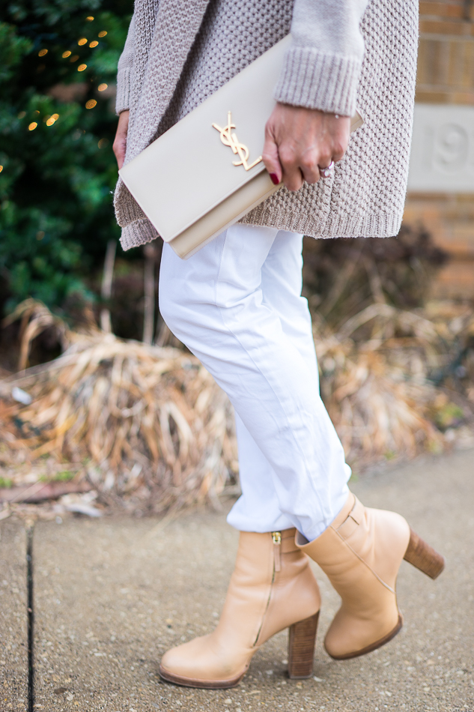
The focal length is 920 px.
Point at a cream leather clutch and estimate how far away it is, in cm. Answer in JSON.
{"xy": [211, 161], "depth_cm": 107.1}
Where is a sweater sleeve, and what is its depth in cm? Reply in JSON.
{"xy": [125, 70], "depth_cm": 125.2}
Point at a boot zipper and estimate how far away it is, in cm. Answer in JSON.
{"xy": [275, 569], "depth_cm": 126.2}
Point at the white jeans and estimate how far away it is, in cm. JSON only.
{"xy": [260, 373], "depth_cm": 115.9}
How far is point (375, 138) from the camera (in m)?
1.148
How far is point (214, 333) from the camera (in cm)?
116.0
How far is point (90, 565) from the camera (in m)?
1.593
